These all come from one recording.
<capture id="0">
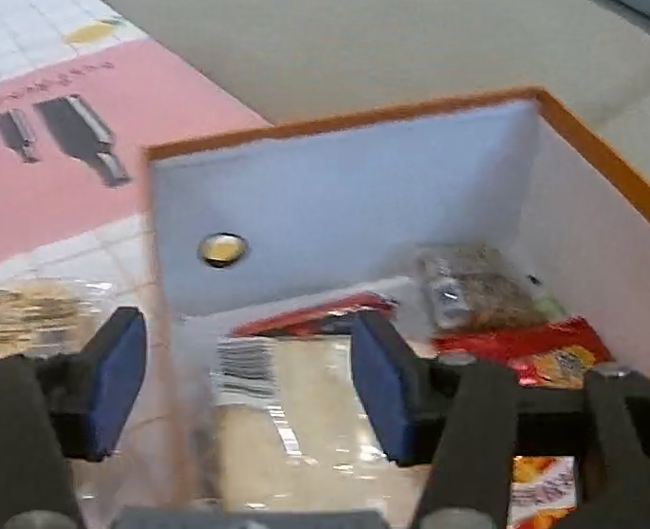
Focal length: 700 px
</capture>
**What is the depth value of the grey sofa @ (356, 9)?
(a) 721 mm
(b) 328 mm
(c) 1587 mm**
(a)

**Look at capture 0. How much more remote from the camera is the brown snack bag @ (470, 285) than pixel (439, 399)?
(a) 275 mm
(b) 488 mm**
(a)

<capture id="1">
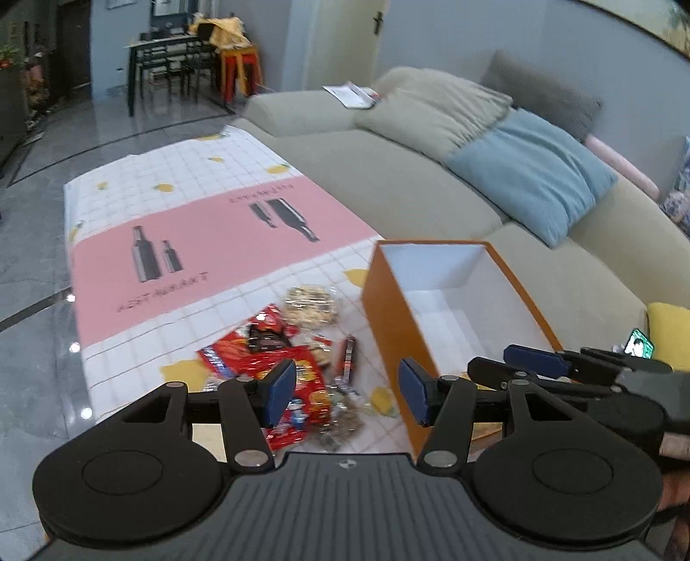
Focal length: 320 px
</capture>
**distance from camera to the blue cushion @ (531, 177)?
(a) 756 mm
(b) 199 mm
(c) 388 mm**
(a)

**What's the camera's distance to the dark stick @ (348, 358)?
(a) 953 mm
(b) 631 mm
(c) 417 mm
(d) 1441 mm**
(c)

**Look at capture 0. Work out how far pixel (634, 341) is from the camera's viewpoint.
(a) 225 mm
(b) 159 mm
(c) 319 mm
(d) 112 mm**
(c)

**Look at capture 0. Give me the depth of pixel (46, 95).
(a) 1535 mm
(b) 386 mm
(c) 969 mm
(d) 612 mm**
(d)

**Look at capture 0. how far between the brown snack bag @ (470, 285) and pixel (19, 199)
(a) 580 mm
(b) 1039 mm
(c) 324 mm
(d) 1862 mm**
(c)

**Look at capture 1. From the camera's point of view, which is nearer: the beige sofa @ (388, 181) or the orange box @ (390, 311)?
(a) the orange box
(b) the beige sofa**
(a)

